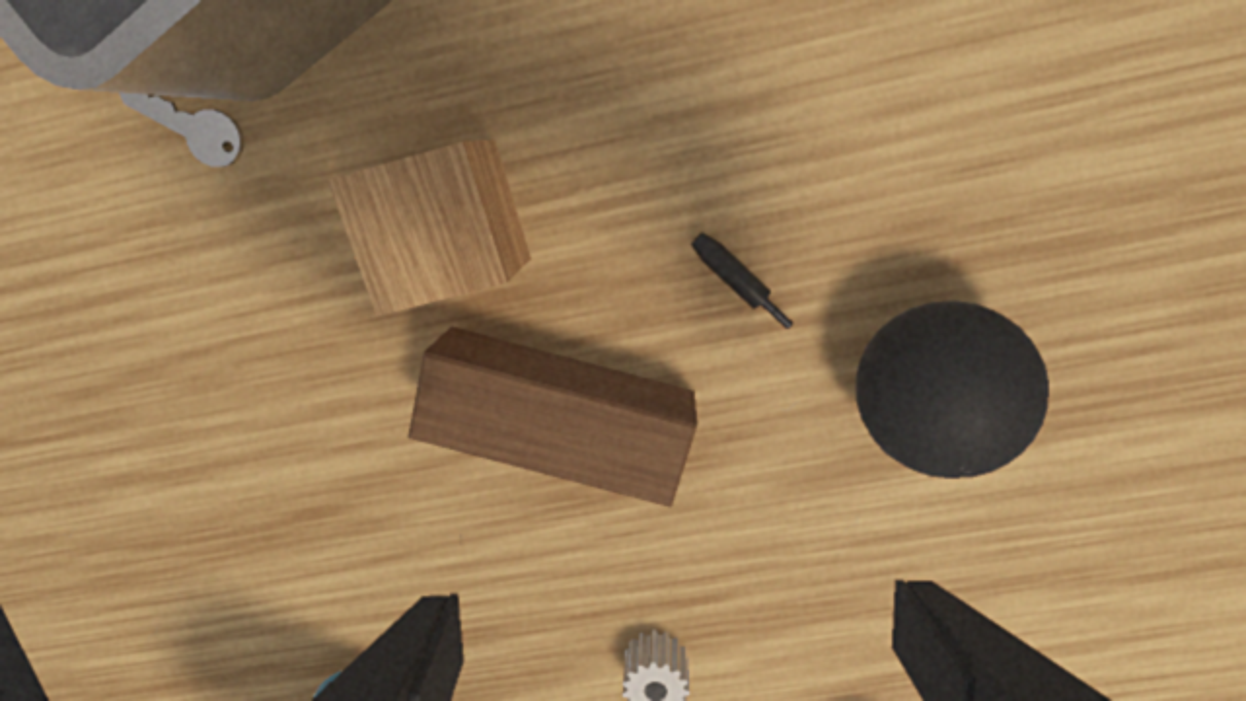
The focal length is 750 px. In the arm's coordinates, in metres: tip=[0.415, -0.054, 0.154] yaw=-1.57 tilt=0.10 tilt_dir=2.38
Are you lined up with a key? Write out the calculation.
Key: pixel (197, 127)
Where the gripper would land: (674, 456)
Error right in the picture ≈ -0.161 m
Error up in the picture ≈ 0.109 m
Picture right, in the arm's axes = (cos(yaw), sin(yaw)) = (cos(-1.57), sin(-1.57)) = (0.001, -1.000)
Picture up, in the arm's axes = (-sin(yaw), cos(yaw)) = (1.000, 0.001)
Move = error right · picture right + error up · picture up = -0.161 · (0.001, -1.000) + 0.109 · (1.000, 0.001) = (0.109, 0.161) m
Target = tip + move = (0.415, -0.054) + (0.109, 0.161) = (0.524, 0.107) m
Length of the move = √(0.109² + 0.161²) = 0.194 m
Lined up (within 0.02 m)? 0.194 ≥ 0.02, so no
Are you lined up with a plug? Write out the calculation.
Plug: pixel (736, 277)
Where the gripper would land: (674, 456)
Error right in the picture ≈ 0.022 m
Error up in the picture ≈ 0.054 m
Picture right, in the arm's axes = (cos(yaw), sin(yaw)) = (cos(-1.57), sin(-1.57)) = (0.001, -1.000)
Picture up, in the arm's axes = (-sin(yaw), cos(yaw)) = (1.000, 0.001)
Move = error right · picture right + error up · picture up = 0.022 · (0.001, -1.000) + 0.054 · (1.000, 0.001) = (0.054, -0.022) m
Target = tip + move = (0.415, -0.054) + (0.054, -0.022) = (0.469, -0.076) m
Length of the move = √(0.054² + (-0.022)²) = 0.058 m
Lined up (within 0.02 m)? 0.058 ≥ 0.02, so no
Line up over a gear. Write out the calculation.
Gear: pixel (657, 668)
Where the gripper would land: (674, 456)
Error right in the picture ≈ -0.008 m
Error up in the picture ≈ -0.095 m
Picture right, in the arm's axes = (cos(yaw), sin(yaw)) = (cos(-1.57), sin(-1.57)) = (0.001, -1.000)
Picture up, in the arm's axes = (-sin(yaw), cos(yaw)) = (1.000, 0.001)
Move = error right · picture right + error up · picture up = -0.008 · (0.001, -1.000) + (-0.095) · (1.000, 0.001) = (-0.095, 0.008) m
Target = tip + move = (0.415, -0.054) + (-0.095, 0.008) = (0.320, -0.046) m
Length of the move = √((-0.095)² + 0.008²) = 0.095 m
Lined up before moving (within 0.02 m)? 0.095 ≥ 0.02, so no
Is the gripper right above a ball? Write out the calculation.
Ball: pixel (952, 390)
Where the gripper would land: (674, 456)
Error right in the picture ≈ 0.079 m
Error up in the picture ≈ 0.029 m
Picture right, in the arm's axes = (cos(yaw), sin(yaw)) = (cos(-1.57), sin(-1.57)) = (0.001, -1.000)
Picture up, in the arm's axes = (-sin(yaw), cos(yaw)) = (1.000, 0.001)
Move = error right · picture right + error up · picture up = 0.079 · (0.001, -1.000) + 0.029 · (1.000, 0.001) = (0.029, -0.079) m
Target = tip + move = (0.415, -0.054) + (0.029, -0.079) = (0.444, -0.133) m
Length of the move = √(0.029² + (-0.079)²) = 0.084 m
Lined up (within 0.02 m)? 0.084 ≥ 0.02, so no
